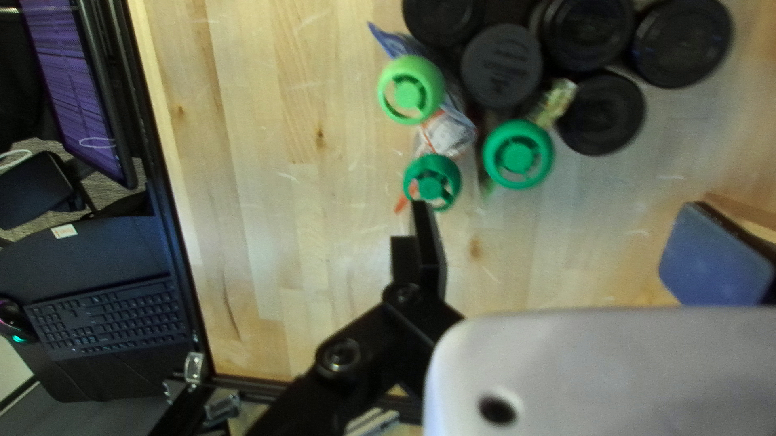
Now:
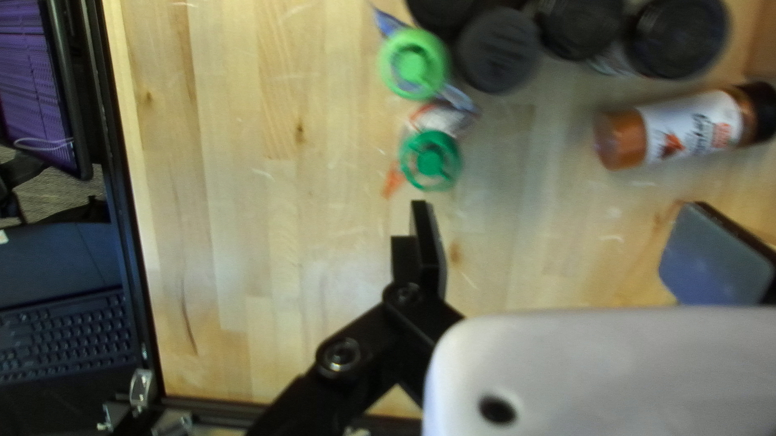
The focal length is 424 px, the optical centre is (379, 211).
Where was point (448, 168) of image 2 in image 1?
[447, 186]
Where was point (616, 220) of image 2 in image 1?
[642, 214]
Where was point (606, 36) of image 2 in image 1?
[608, 46]
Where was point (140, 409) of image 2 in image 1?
[194, 386]
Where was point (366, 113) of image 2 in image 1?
[382, 117]
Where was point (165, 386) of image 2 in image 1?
[215, 366]
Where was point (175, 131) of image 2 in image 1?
[207, 140]
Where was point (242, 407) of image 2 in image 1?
[282, 386]
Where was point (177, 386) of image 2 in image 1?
[225, 366]
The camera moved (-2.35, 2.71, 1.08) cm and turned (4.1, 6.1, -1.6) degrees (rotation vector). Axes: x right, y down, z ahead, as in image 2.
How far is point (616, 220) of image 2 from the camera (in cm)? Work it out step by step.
Same point in image 1: (642, 214)
Lens distortion: small
With the camera's turn undone = (642, 214) rotated by (-4.1, -6.1, 1.6) degrees = (583, 250)
Parallax in x = 583 - 616 = -33 px
Pixels from centre = 583 - 379 = 204 px
Depth = (focal length * move right - pixels from centre * move ahead) / parallax = (424 * (-2.35) - 204 * 1.08) / (-33) = (-996.4 - 220.32) / (-33) = -1216.72 / (-33) = 36.9 cm
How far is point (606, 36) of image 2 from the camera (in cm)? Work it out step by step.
Same point in image 1: (608, 46)
Lens distortion: small
With the camera's turn undone = (608, 46) rotated by (-4.1, -6.1, 1.6) degrees = (552, 92)
Parallax in y = 92 - 36 = 56 px
Pixels from centre = 92 - 211 = -119 px
Depth = (focal length * move down - pixels from centre * move ahead) / parallax = (424 * 2.71 - (-119) * 1.08) / 56 = (1149.04 - (-128.52)) / 56 = 1277.56 / 56 = 22.8 cm
